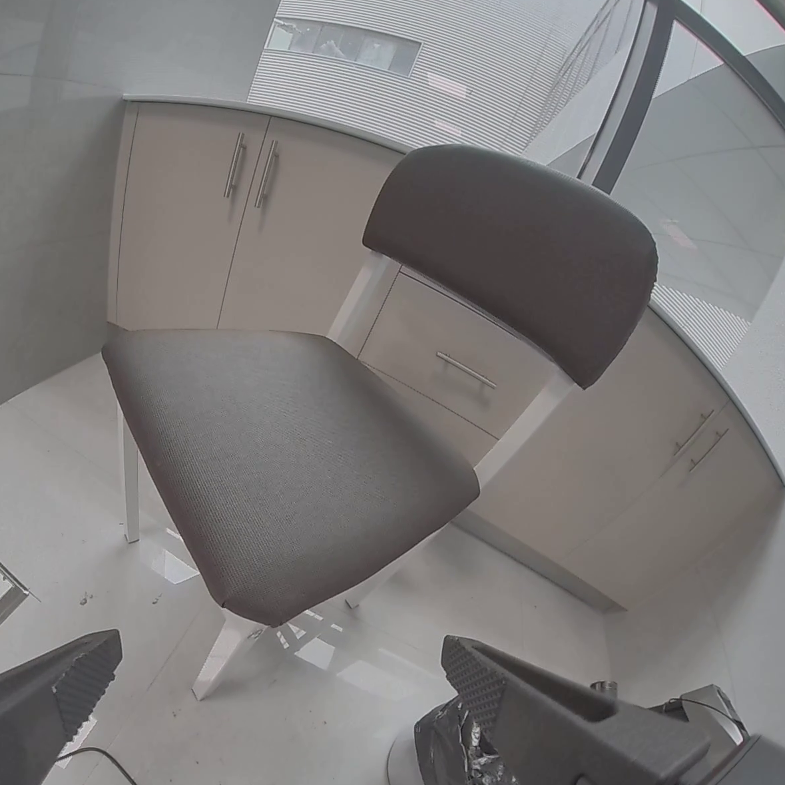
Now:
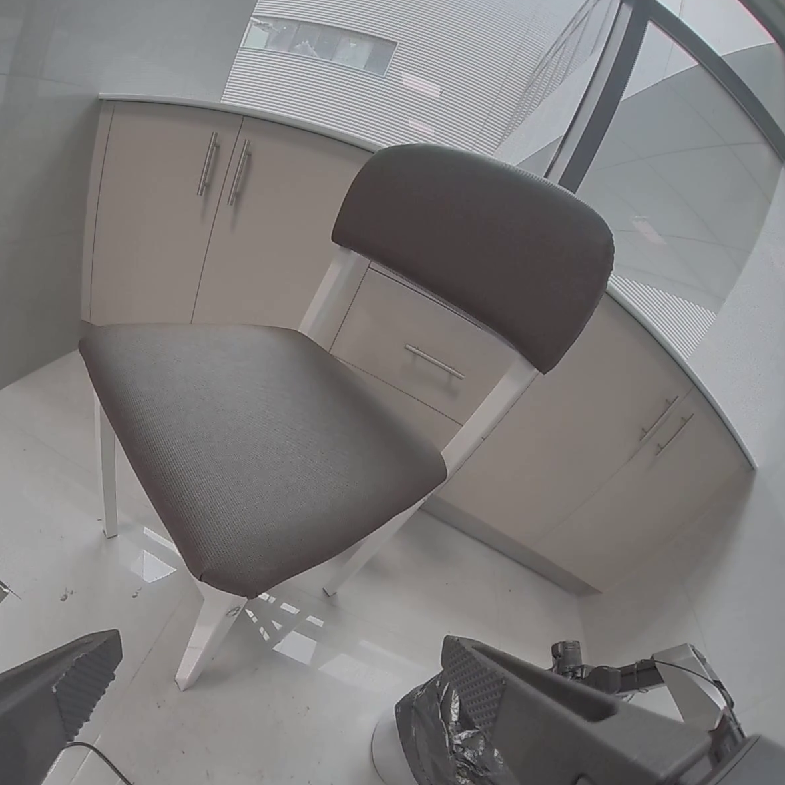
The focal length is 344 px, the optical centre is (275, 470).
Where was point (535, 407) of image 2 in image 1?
[569, 418]
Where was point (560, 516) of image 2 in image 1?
[590, 531]
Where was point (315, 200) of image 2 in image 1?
[344, 203]
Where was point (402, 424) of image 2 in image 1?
[434, 438]
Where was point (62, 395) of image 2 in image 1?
[87, 397]
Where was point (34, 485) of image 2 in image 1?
[58, 487]
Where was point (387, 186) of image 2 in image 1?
[420, 189]
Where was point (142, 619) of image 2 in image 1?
[162, 626]
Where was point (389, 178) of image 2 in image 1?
[421, 180]
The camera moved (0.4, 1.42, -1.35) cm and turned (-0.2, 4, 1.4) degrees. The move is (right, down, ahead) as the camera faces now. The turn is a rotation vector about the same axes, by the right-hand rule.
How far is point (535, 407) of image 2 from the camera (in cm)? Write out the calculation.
Match in image 1: (569, 418)
Lens distortion: too large to triangulate
Depth by eye ≈ 69.1 cm
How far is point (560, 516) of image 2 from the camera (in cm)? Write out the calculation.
Match in image 1: (590, 531)
Lens distortion: too large to triangulate
Depth by eye ≈ 81.9 cm
